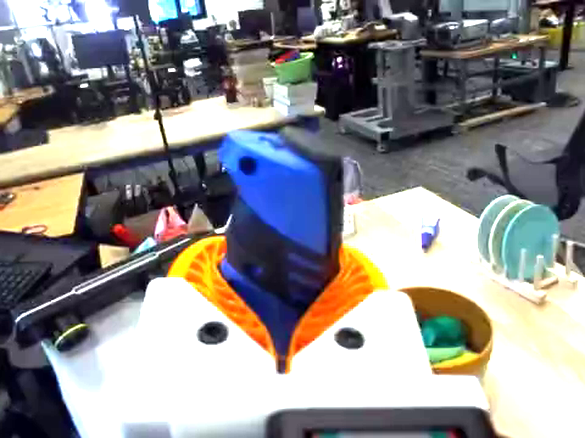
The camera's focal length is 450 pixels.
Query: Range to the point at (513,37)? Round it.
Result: 431 centimeters
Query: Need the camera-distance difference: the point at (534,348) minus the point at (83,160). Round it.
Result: -117 centimeters
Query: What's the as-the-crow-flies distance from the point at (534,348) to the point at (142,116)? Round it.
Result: 219 centimeters
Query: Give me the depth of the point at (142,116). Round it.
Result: 233 centimeters
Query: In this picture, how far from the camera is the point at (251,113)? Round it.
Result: 218 centimeters
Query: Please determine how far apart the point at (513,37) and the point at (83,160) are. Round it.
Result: 416 centimeters
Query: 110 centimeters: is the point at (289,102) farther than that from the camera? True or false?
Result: true
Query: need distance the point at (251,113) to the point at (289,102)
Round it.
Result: 22 centimeters
